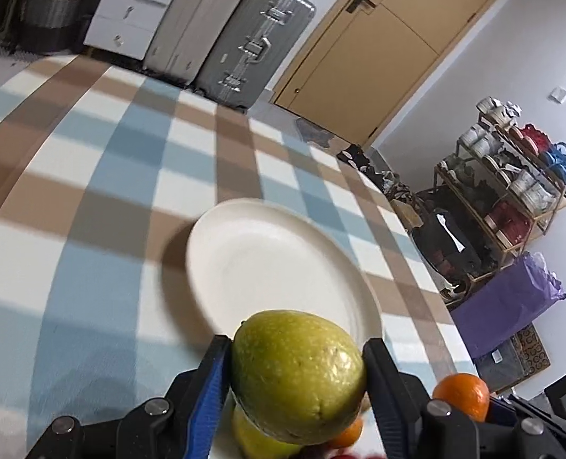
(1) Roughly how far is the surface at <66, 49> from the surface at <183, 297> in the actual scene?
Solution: 2206 mm
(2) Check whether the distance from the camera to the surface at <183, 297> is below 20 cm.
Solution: No
